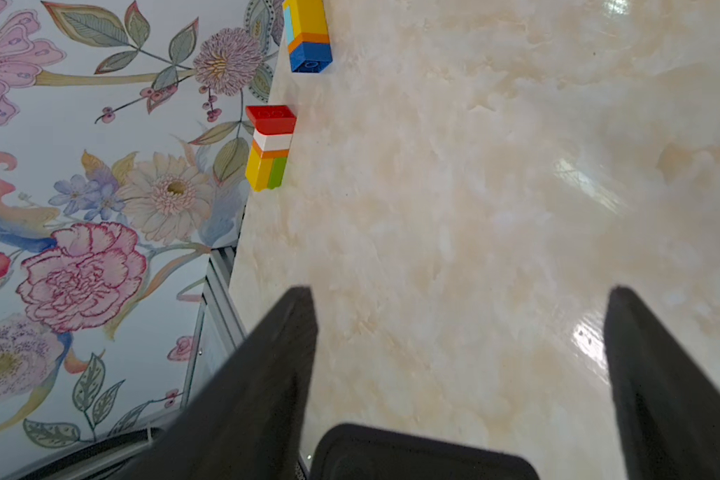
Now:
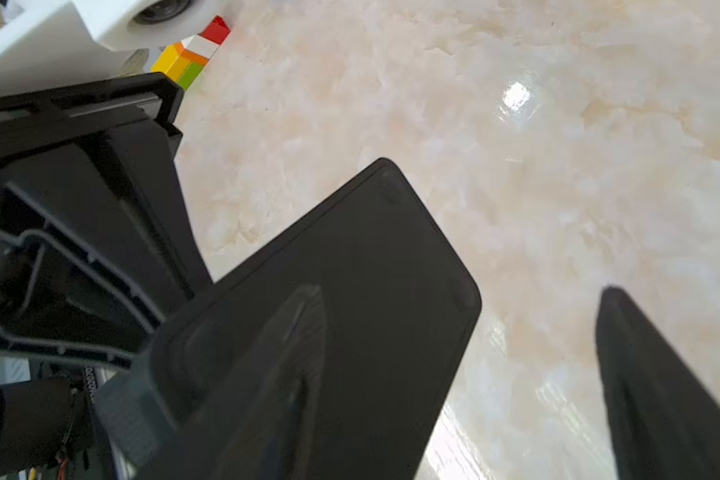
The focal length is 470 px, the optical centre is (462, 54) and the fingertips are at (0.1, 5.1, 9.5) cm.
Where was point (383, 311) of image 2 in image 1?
out of view
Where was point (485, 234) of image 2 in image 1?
[584, 320]
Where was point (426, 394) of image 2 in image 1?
out of view
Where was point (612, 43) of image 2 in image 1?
[673, 66]
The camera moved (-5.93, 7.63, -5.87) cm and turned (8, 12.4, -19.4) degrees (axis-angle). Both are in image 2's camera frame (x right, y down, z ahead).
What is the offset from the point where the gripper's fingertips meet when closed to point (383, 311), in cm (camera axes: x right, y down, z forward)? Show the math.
In image 1: out of view, so can't triangulate
Estimated depth ~ 14.2 cm
Right of the camera ~ -2.4 cm
Down from the camera ~ 7.2 cm
Offset = (right, down, depth) - fingertips = (-2.4, 7.2, 14.2) - (0.1, 5.1, 9.5) = (-2.5, 2.1, 4.7) cm
Would the fingertips close on that exact spot? no
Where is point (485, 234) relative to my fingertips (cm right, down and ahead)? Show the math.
In image 1: (584, 320)
Lens distortion: small
Corrected for the turn = (584, 320) rotated by (-8, -12.4, 19.4) degrees = (374, 421)
Disparity in y = 421 - 234 = 187 px
Pixels from centre = 421 - 54 = 367 px
Depth = (focal length * move down - pixels from centre * move ahead) / disparity = (470 * 7.63 - 367 * (-5.87)) / 187 = (3586.1 - (-2154.29)) / 187 = 5740.39 / 187 = 30.7 cm
Right of the camera ~ 1.5 cm
Down from the camera ~ 10.9 cm
Offset = (right, down, depth) - fingertips = (1.5, 10.9, 30.7) - (0.1, 5.1, 9.5) = (1.4, 5.8, 21.2) cm
Would the fingertips close on that exact spot? no
